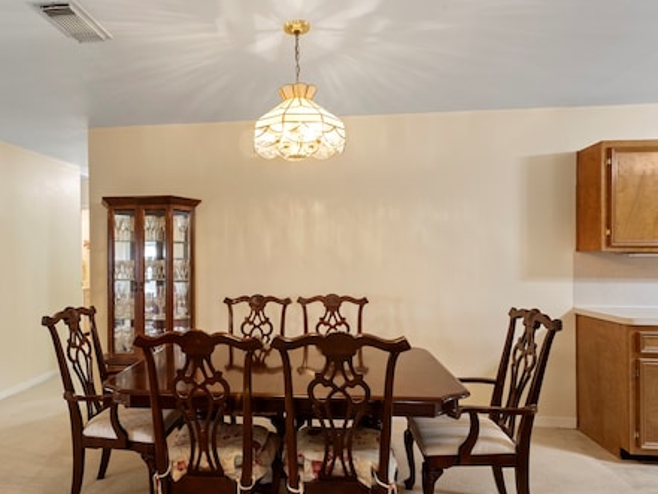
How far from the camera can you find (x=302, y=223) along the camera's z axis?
3809 millimetres

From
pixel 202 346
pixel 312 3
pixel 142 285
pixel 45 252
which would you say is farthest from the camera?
pixel 45 252

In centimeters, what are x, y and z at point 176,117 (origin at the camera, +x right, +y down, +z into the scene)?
(-122, -103, 367)

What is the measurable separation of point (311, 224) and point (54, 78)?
6.73 ft

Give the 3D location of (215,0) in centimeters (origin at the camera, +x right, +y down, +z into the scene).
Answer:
(-51, -109, 208)

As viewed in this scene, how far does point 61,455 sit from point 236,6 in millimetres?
2902

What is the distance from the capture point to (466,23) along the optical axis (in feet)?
7.83

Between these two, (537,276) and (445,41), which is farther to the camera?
(537,276)

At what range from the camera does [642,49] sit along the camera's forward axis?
2.80 metres

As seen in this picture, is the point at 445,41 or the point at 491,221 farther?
the point at 491,221

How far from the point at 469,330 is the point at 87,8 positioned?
10.7ft

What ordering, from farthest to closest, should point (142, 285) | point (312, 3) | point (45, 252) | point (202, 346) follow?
point (45, 252), point (142, 285), point (312, 3), point (202, 346)

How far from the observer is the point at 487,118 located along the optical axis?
3.79 metres

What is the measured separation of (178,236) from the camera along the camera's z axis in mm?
3665

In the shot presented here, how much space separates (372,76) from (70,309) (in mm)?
2288

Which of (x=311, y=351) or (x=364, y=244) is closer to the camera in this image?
(x=311, y=351)

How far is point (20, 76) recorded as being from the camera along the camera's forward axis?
2735mm

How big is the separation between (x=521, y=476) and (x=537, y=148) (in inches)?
98.4

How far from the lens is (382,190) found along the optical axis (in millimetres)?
3801

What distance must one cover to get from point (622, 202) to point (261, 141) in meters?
2.60

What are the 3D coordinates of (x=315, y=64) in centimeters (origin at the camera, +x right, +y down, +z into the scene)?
(-9, -106, 278)

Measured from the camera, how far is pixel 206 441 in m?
1.78

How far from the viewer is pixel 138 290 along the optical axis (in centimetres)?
349
